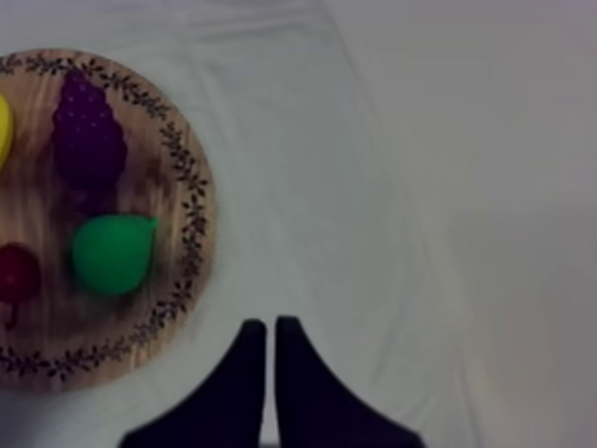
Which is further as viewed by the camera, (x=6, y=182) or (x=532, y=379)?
(x=532, y=379)

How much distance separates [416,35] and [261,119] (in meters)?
0.21

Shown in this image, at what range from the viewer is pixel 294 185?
48.3cm

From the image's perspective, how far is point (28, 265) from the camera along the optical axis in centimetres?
31.2

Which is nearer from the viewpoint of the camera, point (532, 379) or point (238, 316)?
point (238, 316)

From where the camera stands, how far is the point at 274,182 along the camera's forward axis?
0.47m

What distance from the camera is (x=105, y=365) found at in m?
0.35

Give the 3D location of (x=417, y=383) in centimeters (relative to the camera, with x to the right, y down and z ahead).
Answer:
(14.7, 19.5, 53.4)

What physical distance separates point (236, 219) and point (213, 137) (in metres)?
0.08

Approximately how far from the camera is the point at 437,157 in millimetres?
525

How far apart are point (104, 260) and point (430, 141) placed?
381 millimetres

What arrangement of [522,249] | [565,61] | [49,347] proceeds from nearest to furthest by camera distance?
[49,347]
[565,61]
[522,249]

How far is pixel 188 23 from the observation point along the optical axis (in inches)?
17.66

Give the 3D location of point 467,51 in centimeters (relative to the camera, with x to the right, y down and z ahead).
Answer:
(18.4, -18.6, 45.4)

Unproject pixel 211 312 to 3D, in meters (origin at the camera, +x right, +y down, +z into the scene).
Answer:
(-0.080, 0.082, 0.420)

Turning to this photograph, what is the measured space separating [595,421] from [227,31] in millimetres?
637

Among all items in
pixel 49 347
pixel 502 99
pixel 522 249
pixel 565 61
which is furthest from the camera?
pixel 522 249

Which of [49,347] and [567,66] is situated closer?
[49,347]

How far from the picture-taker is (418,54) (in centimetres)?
49.8

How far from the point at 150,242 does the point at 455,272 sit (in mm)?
371

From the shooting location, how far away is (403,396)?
521 mm

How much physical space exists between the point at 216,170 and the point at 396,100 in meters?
0.24

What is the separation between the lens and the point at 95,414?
0.35 metres
